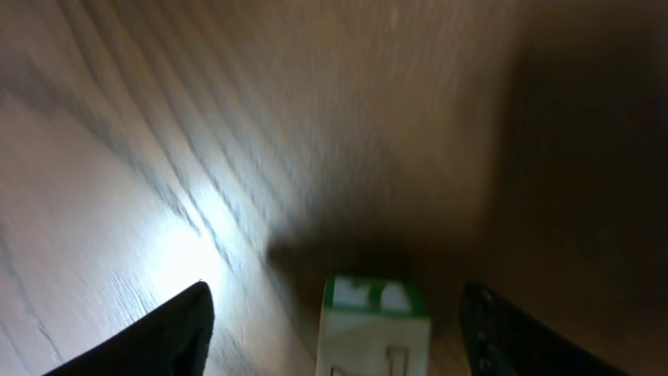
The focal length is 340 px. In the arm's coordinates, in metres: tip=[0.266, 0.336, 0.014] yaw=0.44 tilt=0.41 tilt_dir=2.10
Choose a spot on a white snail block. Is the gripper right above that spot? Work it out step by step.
White snail block: at (374, 319)
Where the gripper would land: (330, 310)
Gap right in the picture ≈ 0.012 m
Gap up in the picture ≈ 0.000 m
Picture right, in the arm's axes = (cos(yaw), sin(yaw)) = (cos(0.44), sin(0.44)) = (0.905, 0.426)
Picture up, in the arm's axes = (-sin(yaw), cos(yaw)) = (-0.426, 0.905)
Move = gap right × picture right + gap up × picture up = 0.012 × (0.905, 0.426) + 0.000 × (-0.426, 0.905) = (0.011, 0.005) m
New position = tip + move = (0.266, 0.336) + (0.011, 0.005) = (0.277, 0.341) m
Distance to move = √(0.011² + 0.005²) = 0.012 m
Lined up (within 0.02 m)? 0.012 < 0.02, so yes
